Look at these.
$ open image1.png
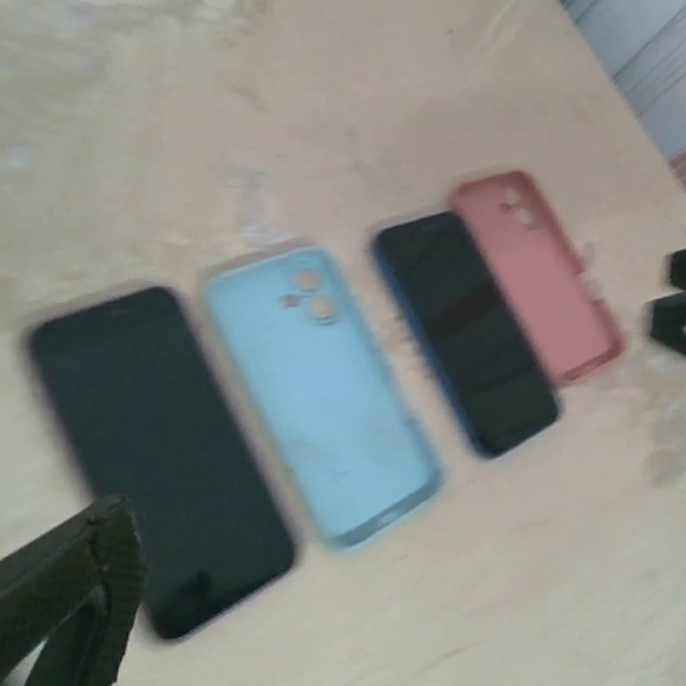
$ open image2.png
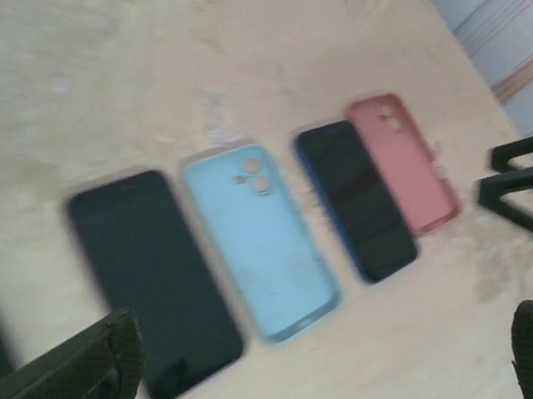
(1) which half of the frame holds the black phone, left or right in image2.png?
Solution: left
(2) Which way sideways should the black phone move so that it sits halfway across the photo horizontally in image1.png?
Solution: right
